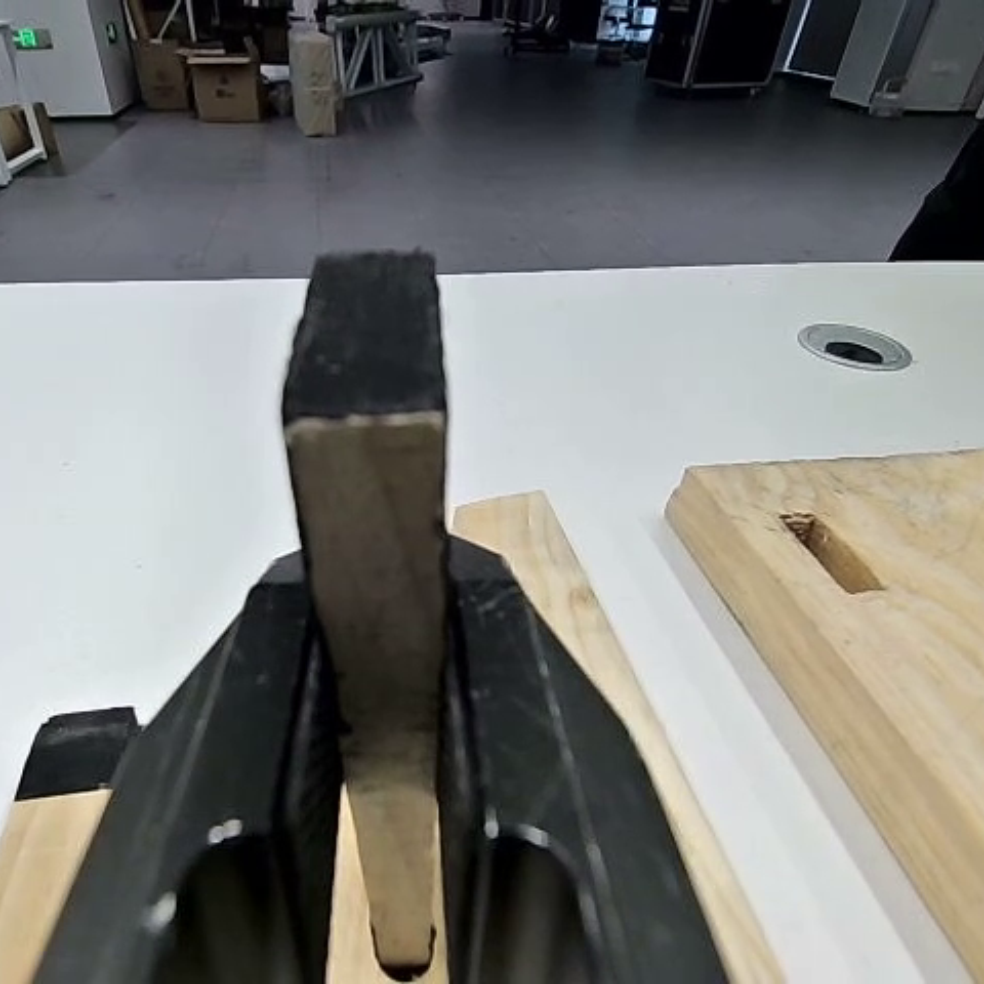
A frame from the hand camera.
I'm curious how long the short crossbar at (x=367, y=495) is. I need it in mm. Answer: 88
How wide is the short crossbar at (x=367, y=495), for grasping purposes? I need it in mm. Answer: 13
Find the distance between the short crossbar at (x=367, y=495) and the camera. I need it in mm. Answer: 57
